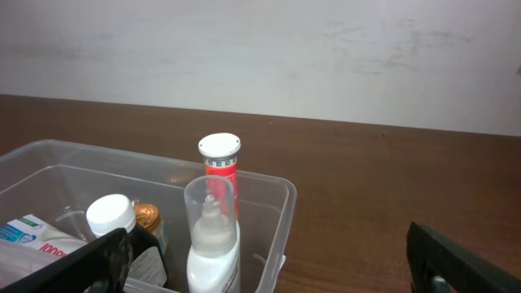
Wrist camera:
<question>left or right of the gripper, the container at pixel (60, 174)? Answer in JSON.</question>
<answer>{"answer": "left"}</answer>
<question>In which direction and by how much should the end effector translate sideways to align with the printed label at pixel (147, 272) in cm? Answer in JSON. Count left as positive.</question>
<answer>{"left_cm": 9.5}</answer>
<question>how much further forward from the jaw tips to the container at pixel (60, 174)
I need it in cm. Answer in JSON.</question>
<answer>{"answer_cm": 21.1}</answer>
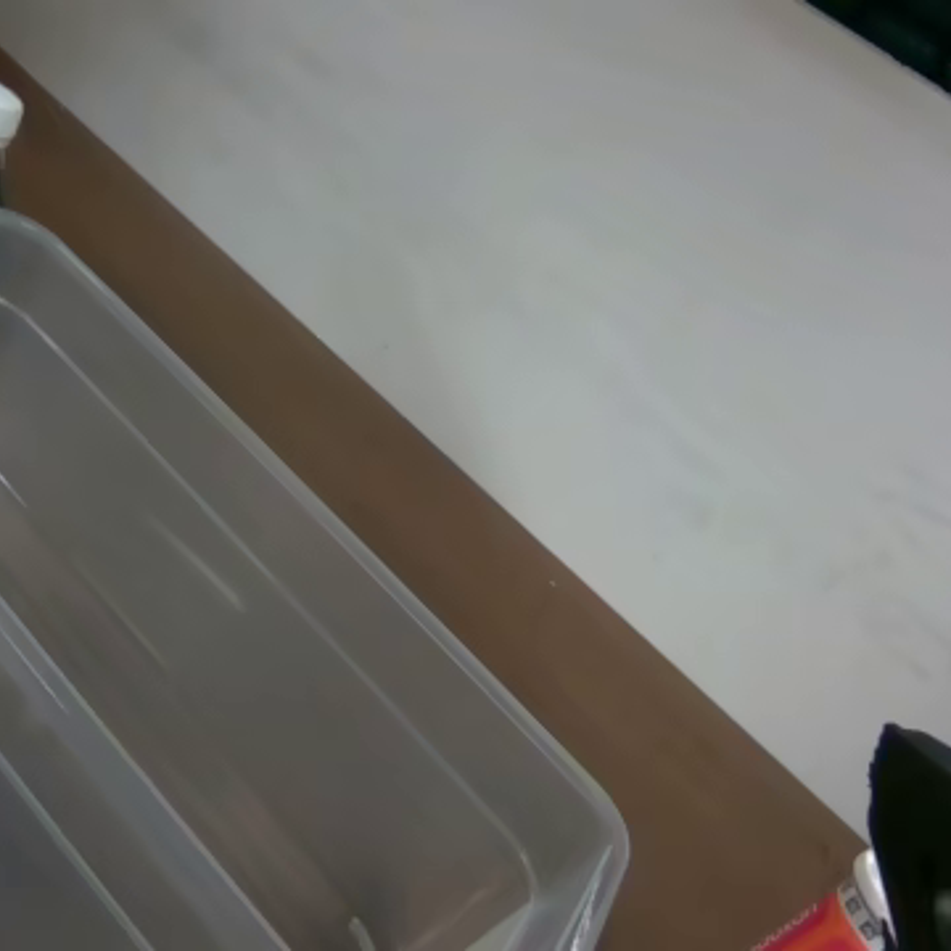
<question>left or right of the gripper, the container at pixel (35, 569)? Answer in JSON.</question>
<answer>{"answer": "left"}</answer>
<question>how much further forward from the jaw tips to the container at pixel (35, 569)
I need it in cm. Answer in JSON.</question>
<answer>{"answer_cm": 21.6}</answer>
